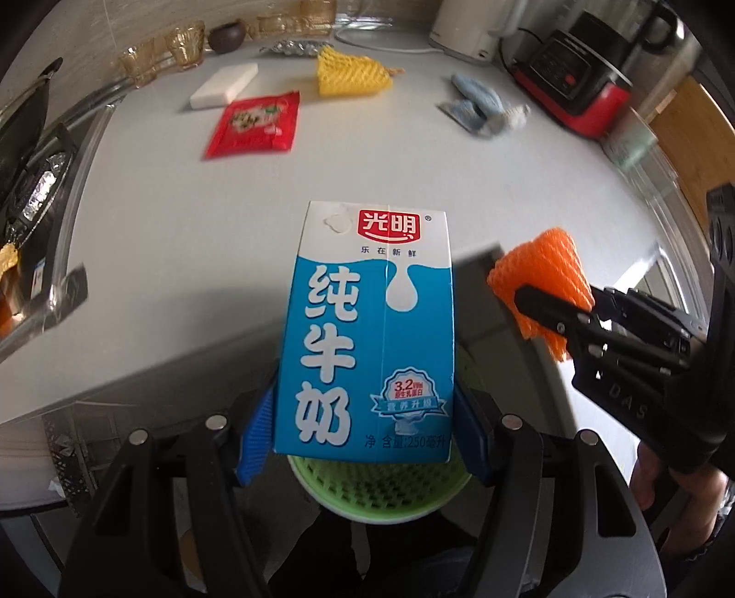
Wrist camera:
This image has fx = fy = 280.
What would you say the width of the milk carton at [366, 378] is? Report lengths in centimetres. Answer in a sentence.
The width across the milk carton at [366, 378] works out to 6.1 centimetres.

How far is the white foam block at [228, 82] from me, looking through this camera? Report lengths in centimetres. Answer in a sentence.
In this image, the depth of the white foam block at [228, 82] is roughly 25.7 centimetres.

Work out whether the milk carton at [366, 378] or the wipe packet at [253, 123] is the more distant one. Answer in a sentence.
Of the milk carton at [366, 378] and the wipe packet at [253, 123], the more remote from the camera is the wipe packet.

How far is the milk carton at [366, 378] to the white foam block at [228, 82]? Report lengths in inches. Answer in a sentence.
The vector from the milk carton at [366, 378] to the white foam block at [228, 82] has a length of 15.4 inches.

